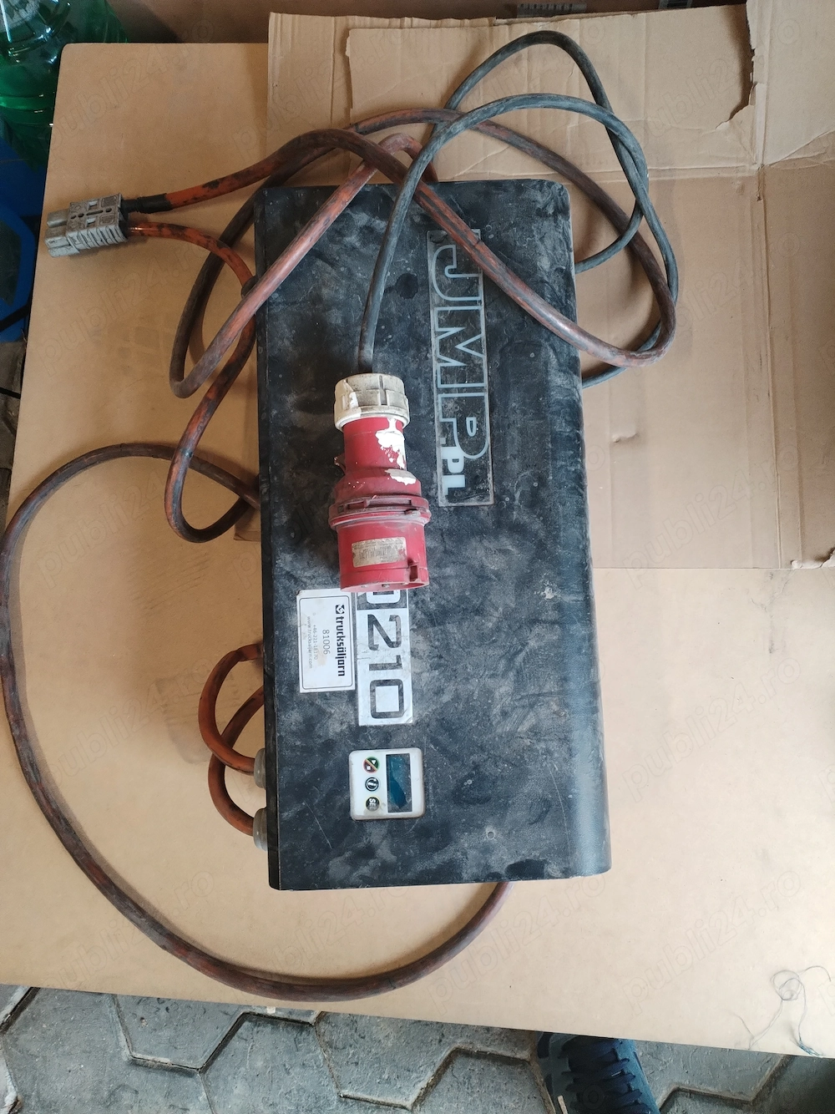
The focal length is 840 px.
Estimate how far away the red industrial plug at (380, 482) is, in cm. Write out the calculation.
Endpoints: (380, 373), (380, 590)
Real span ≈ 15.8 cm
Span in pixels = 590 − 373 = 217 px
Depth = focal length × real span / span in pixels = 840 × 15.8 / 217 = 61.2 cm
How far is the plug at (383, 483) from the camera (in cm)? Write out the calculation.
Endpoints: (380, 374), (379, 591)
Real span ≈ 15.8 cm
Span in pixels = √((380 − 379)² + (591 − 374)²) = 217 px
Depth = focal length × real span / span in pixels = 840 × 15.8 / 217 = 61.2 cm
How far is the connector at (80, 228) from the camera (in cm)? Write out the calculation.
Endpoints: (45, 234), (123, 218)
Real span ≈ 8.8 cm
Span in pixels = √((123 − 45)² + (234 − 218)²) = 80 px
Depth = focal length × real span / span in pixels = 840 × 8.8 / 80 = 92.4 cm
